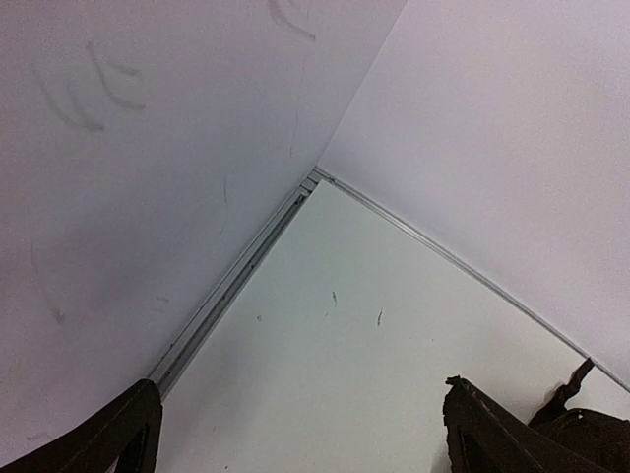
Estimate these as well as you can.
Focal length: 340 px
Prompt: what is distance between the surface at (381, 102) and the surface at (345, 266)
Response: approximately 25.0 centimetres

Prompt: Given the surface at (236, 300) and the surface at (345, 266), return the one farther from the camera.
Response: the surface at (345, 266)

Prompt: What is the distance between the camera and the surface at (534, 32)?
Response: approximately 32.0 centimetres

